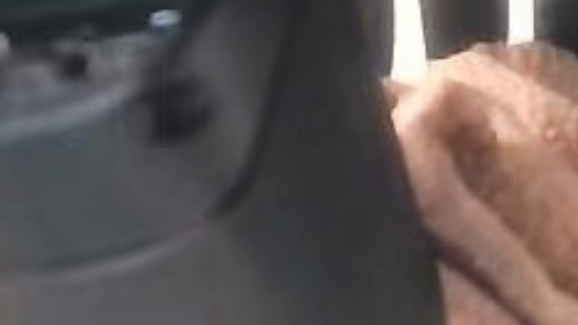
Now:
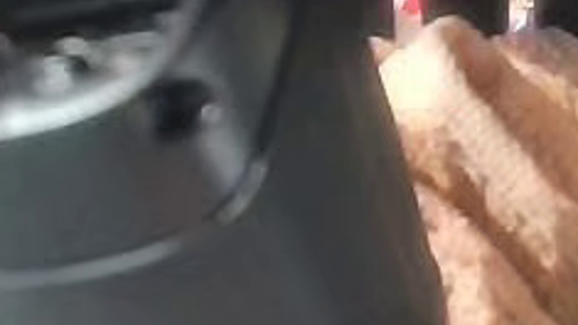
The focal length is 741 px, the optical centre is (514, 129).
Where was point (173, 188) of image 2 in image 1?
on the gripper
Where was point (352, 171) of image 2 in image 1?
on the gripper
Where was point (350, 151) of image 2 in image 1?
on the gripper
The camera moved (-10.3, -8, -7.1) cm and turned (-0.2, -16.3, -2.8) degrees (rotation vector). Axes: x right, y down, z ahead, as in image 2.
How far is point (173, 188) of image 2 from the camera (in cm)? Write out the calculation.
Match in image 1: it moves with the camera, so can't triangulate
Depth ≈ 5.3 cm
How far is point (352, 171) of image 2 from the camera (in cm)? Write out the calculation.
Match in image 1: it moves with the camera, so can't triangulate
Depth ≈ 6.2 cm
